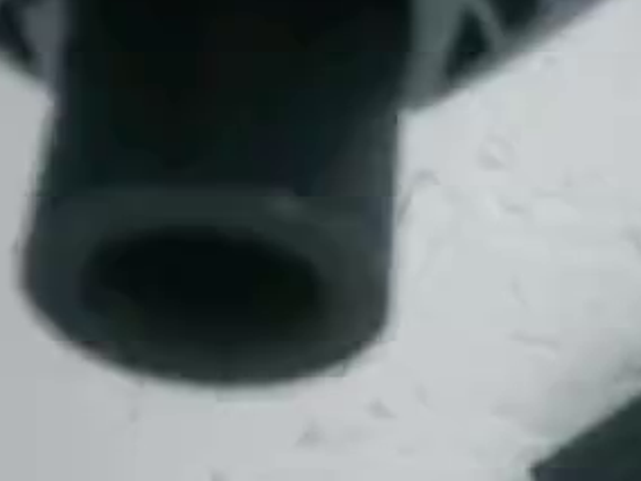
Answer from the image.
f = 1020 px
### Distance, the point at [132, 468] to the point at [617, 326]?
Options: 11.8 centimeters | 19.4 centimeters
11.8 centimeters

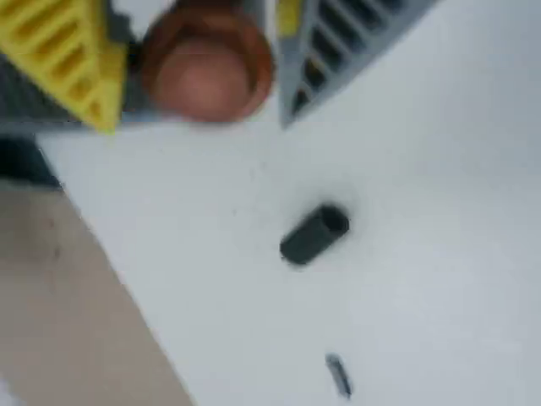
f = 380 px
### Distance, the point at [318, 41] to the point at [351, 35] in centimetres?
0.7 centimeters

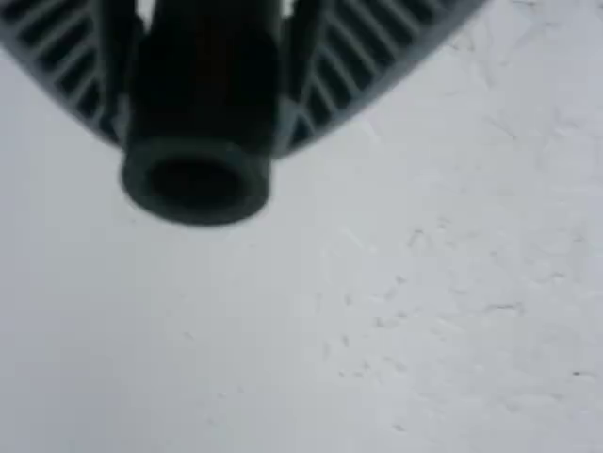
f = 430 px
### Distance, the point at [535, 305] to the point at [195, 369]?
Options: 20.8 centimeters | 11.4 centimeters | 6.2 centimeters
20.8 centimeters

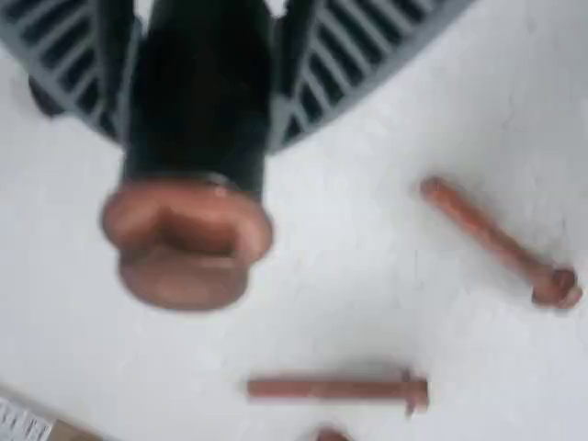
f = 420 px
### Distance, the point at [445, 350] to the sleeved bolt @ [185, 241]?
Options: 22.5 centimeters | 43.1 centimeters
22.5 centimeters

